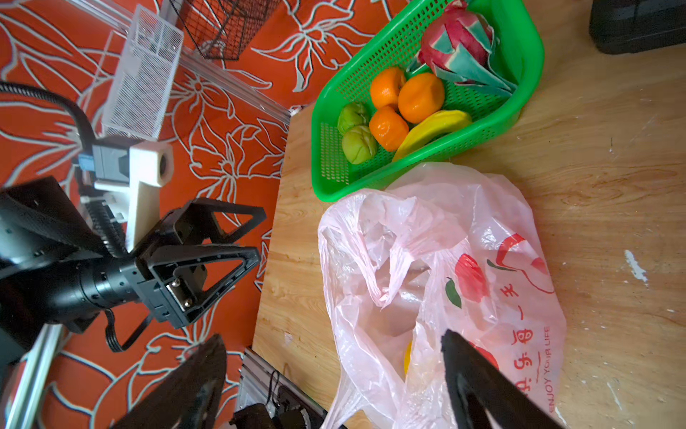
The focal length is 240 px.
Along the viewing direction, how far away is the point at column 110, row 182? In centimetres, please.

19.5 cm.

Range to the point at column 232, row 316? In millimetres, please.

702 mm.

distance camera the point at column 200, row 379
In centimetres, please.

7.6 cm.

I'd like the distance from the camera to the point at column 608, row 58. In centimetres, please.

27.8 cm.

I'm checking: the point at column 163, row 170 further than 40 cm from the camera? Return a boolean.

False

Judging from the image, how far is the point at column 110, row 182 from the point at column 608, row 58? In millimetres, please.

526 mm.

